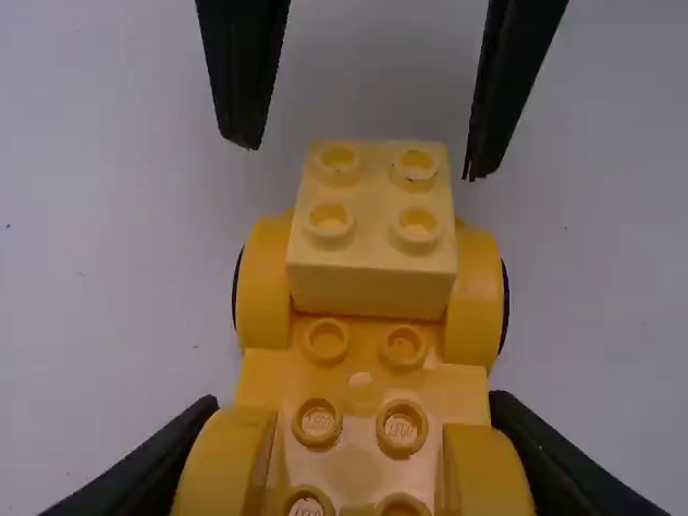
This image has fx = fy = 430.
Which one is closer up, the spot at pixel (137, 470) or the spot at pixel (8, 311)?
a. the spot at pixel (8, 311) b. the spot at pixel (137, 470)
b.
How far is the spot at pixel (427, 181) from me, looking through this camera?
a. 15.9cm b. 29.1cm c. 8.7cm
c.
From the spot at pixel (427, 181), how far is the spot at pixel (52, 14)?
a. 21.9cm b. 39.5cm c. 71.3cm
a.
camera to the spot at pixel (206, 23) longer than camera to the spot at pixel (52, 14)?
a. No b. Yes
a.
